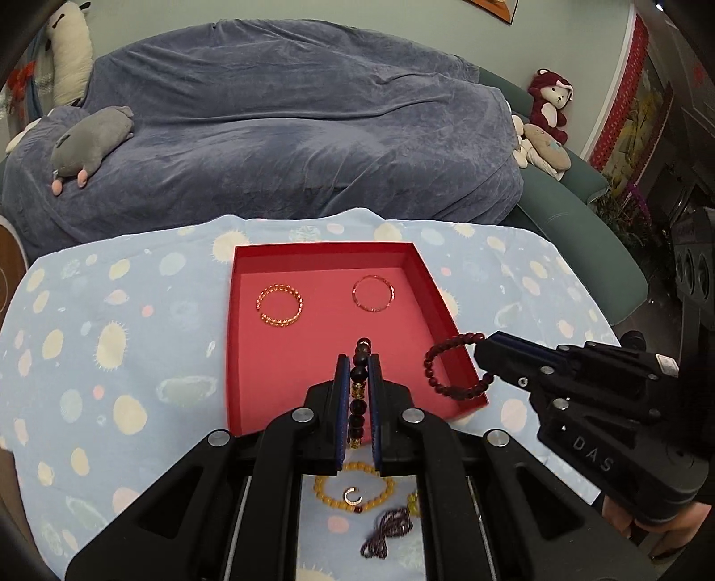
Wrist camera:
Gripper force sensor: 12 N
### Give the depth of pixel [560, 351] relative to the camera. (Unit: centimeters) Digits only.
12.9

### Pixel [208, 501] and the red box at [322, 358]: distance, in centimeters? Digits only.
25.5

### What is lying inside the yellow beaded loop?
A small silver ring is lying inside the yellow beaded loop.

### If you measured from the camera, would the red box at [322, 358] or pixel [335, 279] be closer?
red box at [322, 358]

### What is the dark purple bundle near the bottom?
A bundled cord

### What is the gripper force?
12 N

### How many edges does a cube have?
A cube has twelve edges.

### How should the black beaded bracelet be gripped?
Gently, without pulling on its string

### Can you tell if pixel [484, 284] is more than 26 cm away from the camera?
yes

